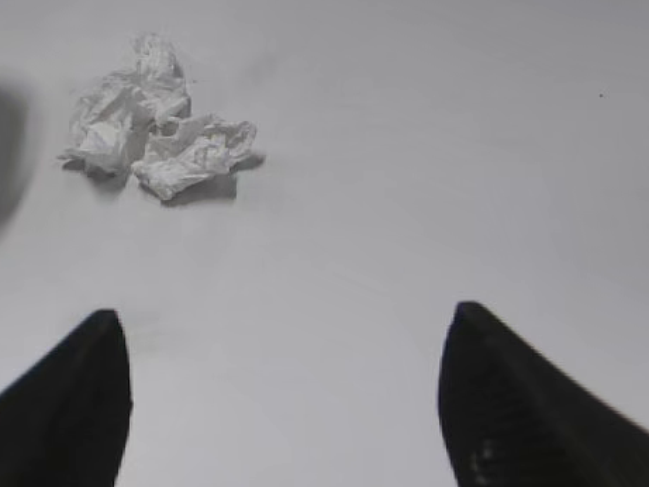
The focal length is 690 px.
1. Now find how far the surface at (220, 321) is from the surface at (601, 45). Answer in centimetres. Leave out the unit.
37.7
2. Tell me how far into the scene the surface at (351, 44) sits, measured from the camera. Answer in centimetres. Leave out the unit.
51.8
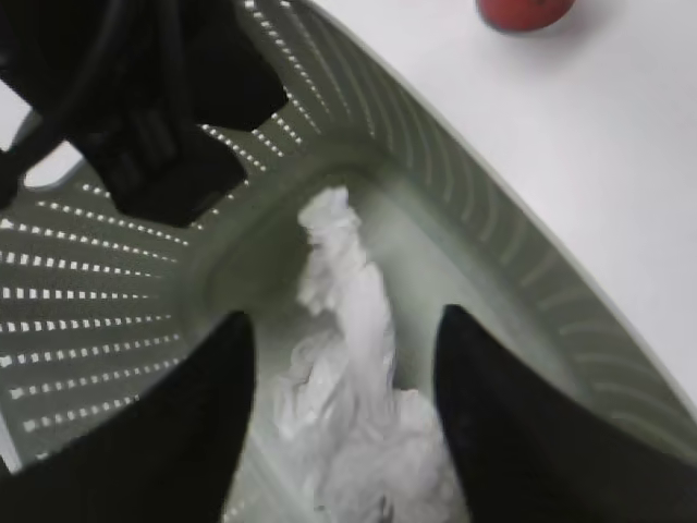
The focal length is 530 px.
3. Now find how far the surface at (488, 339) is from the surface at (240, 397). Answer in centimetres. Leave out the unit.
5.1
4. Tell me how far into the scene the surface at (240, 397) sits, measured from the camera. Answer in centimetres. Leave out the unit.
11.0
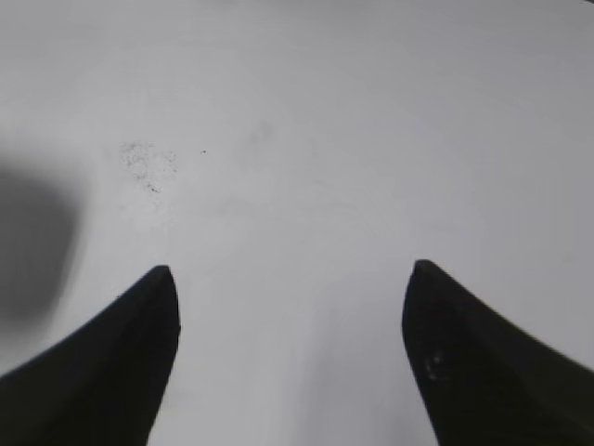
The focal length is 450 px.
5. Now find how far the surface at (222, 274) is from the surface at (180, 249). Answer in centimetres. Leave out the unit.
4.2
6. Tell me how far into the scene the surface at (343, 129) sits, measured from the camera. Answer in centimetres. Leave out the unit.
43.1
